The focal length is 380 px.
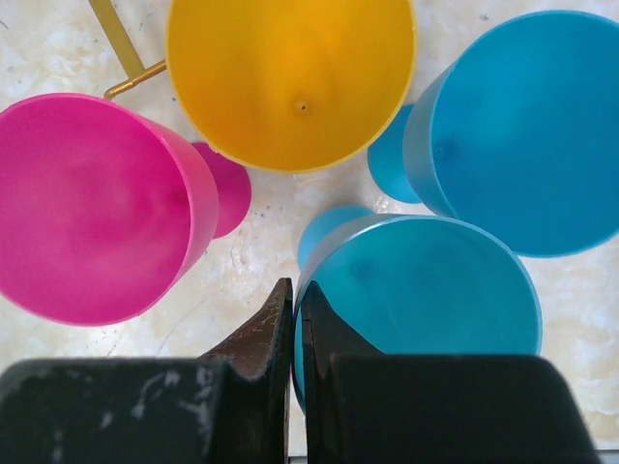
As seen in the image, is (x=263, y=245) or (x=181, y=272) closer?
(x=181, y=272)

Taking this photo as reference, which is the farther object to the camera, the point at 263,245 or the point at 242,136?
the point at 263,245

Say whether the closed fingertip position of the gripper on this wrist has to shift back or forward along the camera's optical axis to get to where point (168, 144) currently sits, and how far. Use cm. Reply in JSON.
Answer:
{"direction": "back", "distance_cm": 2.4}

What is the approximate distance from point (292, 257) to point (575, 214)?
19.6 centimetres

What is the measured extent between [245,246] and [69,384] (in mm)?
270

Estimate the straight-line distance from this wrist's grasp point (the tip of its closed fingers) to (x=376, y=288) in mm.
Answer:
48

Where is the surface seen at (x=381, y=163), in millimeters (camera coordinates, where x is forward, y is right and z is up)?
(287, 55, 54)

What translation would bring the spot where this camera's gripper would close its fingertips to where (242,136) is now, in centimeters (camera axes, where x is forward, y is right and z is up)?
(0.2, -2.3, 5.9)

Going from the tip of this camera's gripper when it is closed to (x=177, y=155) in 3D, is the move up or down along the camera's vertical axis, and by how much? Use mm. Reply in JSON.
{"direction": "up", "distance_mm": 47}

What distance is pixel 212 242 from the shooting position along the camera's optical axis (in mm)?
299

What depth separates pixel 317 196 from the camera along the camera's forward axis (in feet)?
0.966

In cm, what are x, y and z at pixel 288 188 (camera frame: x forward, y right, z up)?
(29.3, -1.6, 3.6)

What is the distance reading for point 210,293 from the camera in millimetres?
306

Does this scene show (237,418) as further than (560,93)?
No

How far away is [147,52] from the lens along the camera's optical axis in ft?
0.908

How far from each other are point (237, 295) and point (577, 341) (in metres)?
0.287

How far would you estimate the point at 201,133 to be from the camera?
125 millimetres

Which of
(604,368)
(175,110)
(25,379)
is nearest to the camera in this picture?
(25,379)

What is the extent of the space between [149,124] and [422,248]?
0.113 m

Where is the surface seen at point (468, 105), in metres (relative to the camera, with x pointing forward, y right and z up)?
(0.196, 0.083, 0.067)

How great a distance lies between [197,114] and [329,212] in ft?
0.567

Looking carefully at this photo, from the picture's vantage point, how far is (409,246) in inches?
6.33

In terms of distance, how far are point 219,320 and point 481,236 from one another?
9.40 inches

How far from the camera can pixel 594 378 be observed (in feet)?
1.052

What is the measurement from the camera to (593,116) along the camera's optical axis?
15.0 cm

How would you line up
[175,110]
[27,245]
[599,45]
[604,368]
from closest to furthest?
1. [599,45]
2. [27,245]
3. [175,110]
4. [604,368]

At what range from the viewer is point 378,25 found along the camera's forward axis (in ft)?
0.464
